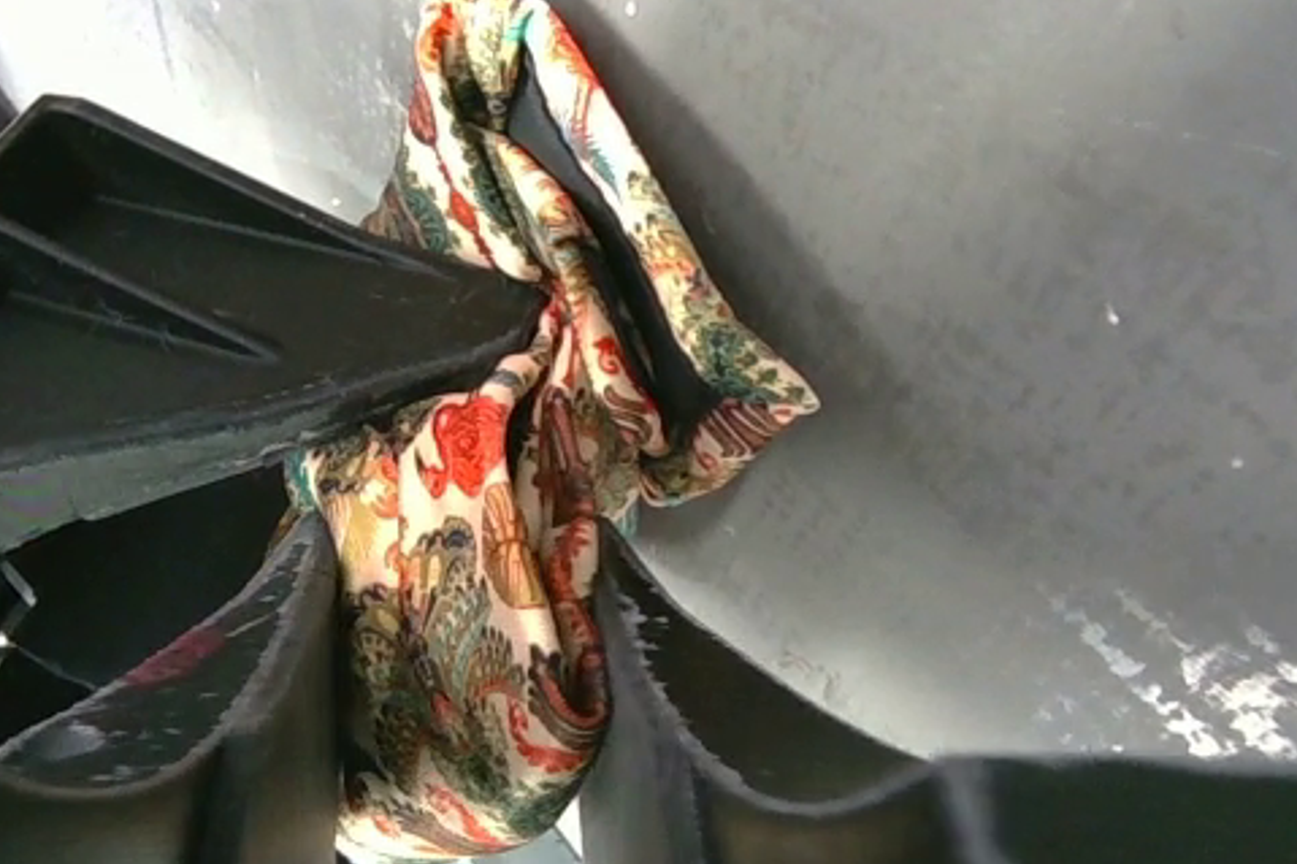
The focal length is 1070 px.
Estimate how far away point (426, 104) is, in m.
0.142
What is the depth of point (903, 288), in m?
0.102
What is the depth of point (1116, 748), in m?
0.108
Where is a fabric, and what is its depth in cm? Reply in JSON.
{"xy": [461, 507], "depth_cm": 12.3}
